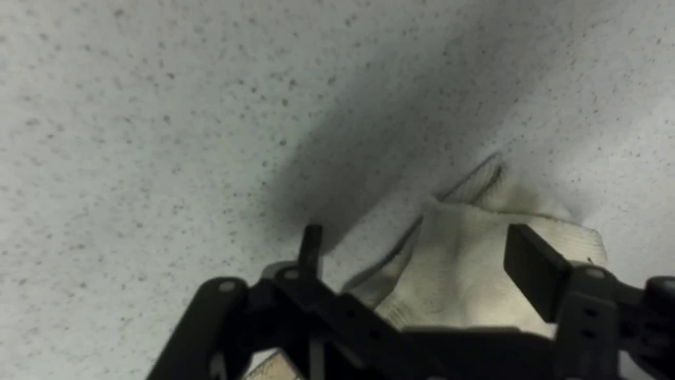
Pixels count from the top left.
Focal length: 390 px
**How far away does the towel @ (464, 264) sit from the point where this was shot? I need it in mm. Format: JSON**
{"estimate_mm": 187}

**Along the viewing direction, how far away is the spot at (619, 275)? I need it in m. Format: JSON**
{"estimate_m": 0.284}

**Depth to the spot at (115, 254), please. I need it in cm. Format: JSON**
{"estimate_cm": 13.5}

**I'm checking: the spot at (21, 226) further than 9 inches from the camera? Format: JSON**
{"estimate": false}

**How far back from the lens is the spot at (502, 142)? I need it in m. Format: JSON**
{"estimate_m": 0.174}

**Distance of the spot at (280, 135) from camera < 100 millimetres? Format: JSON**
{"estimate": false}

